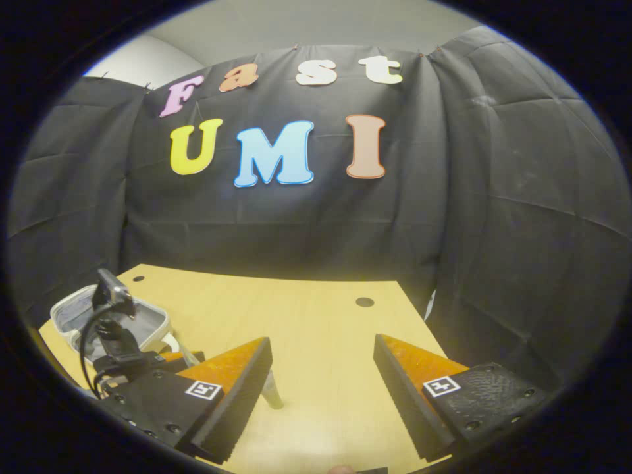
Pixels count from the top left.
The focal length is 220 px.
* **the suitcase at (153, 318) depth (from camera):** 15.3 inches
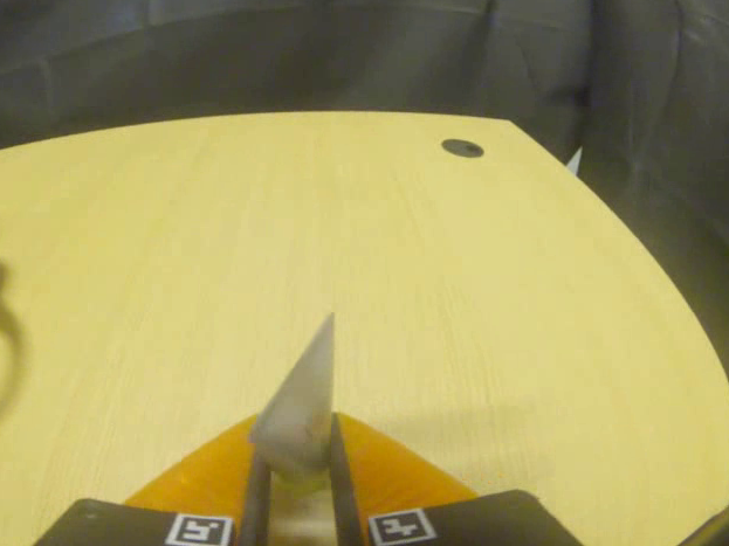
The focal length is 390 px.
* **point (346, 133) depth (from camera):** 18.9 inches
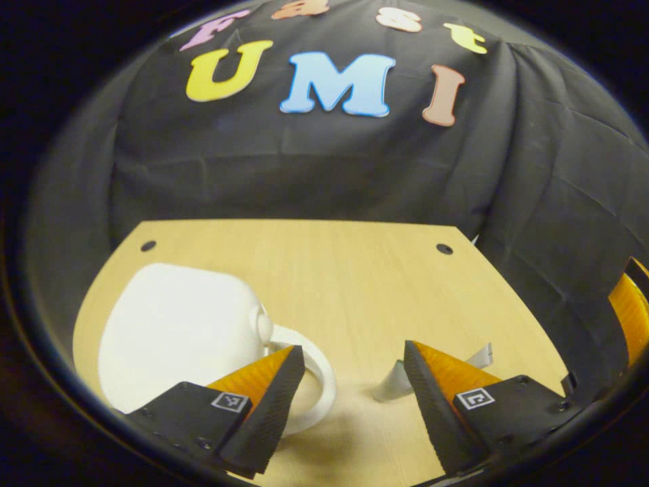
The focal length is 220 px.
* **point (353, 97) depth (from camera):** 25.0 inches
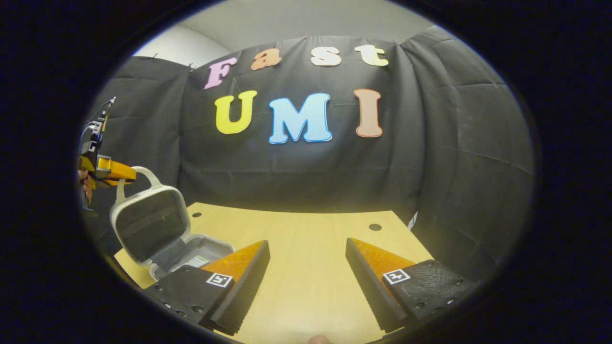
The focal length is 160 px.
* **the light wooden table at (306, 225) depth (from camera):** 24.4 inches
